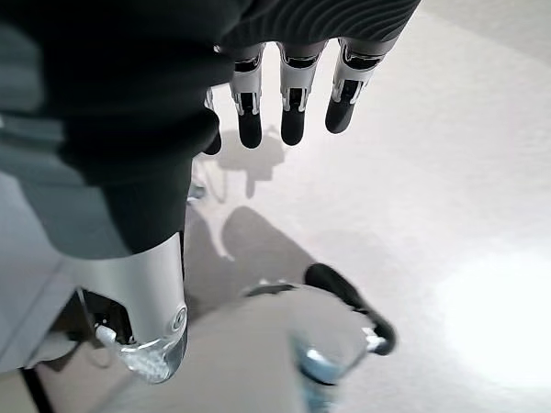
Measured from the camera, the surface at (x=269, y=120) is 74.0 centimeters away.
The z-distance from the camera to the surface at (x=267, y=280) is 66.0 centimeters.
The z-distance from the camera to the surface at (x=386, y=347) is 52.2 centimeters.
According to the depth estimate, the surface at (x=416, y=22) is 63.5 centimeters from the camera.
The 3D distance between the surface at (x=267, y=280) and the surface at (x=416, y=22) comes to 67.4 centimeters.
